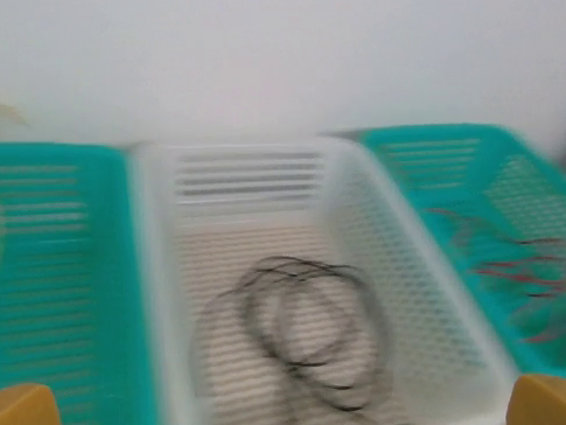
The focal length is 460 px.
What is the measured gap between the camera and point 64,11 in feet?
1.462

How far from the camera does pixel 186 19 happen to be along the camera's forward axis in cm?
48.2

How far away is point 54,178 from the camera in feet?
1.457

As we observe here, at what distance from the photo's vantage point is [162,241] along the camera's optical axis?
15.22 inches

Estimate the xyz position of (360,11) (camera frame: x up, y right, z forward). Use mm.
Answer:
(229, 88, 529)

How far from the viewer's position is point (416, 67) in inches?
23.95

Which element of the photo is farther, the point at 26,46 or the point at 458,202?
the point at 458,202

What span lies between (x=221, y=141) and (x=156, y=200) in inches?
3.90

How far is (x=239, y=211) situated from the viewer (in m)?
0.545

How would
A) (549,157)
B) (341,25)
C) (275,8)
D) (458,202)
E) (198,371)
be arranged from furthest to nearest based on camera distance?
(549,157) → (458,202) → (341,25) → (275,8) → (198,371)

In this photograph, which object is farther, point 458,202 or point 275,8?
point 458,202

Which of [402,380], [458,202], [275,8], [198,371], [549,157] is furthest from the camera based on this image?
[549,157]

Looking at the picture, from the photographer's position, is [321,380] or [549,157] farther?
[549,157]

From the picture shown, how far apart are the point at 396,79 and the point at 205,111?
10.03 inches

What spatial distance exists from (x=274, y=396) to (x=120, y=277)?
6.85 inches

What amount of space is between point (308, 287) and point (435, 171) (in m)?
0.287

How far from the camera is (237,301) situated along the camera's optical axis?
1.539ft

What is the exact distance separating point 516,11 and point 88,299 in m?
0.614

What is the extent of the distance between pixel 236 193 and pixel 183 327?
0.171 metres

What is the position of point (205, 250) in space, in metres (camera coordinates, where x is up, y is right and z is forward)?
(-0.043, -0.087, 0.510)

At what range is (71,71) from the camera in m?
0.490

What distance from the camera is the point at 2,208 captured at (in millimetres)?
445

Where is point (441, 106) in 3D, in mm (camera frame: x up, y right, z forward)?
(153, 231, 673)
